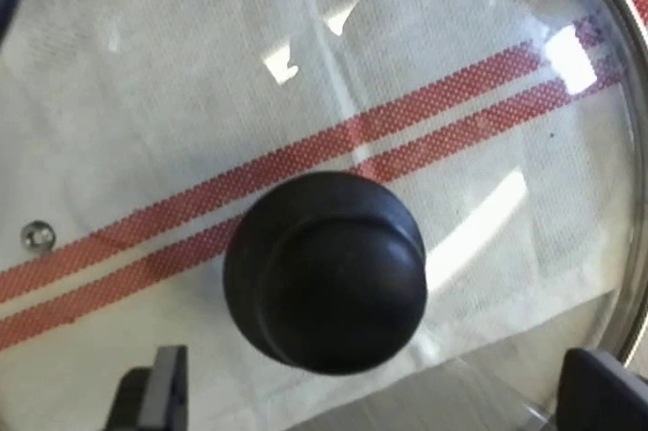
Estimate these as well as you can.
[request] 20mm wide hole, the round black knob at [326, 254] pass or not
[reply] no
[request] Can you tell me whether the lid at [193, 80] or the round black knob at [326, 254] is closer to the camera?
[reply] It's the round black knob.
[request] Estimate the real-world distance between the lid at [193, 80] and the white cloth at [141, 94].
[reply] Around 17mm, point to point.
